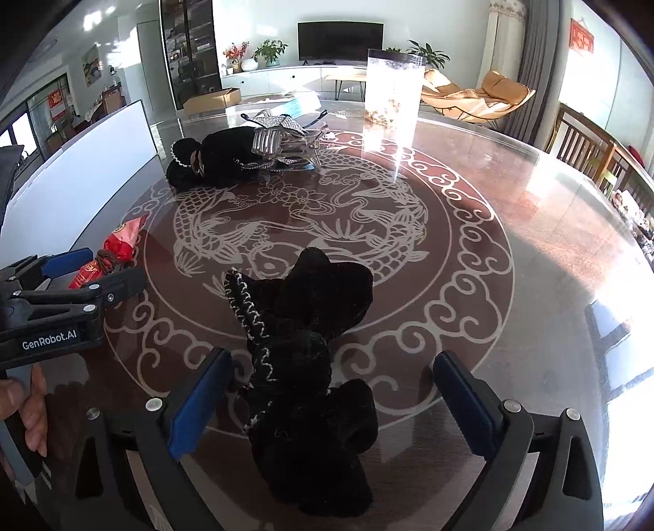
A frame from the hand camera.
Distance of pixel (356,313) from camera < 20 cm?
yep
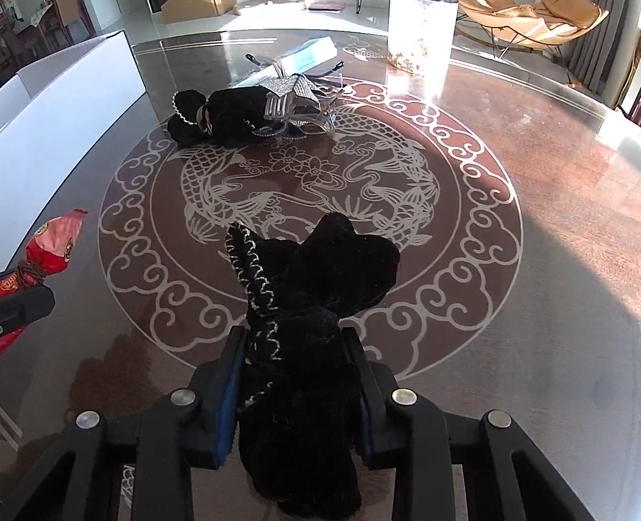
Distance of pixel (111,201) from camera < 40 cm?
yep
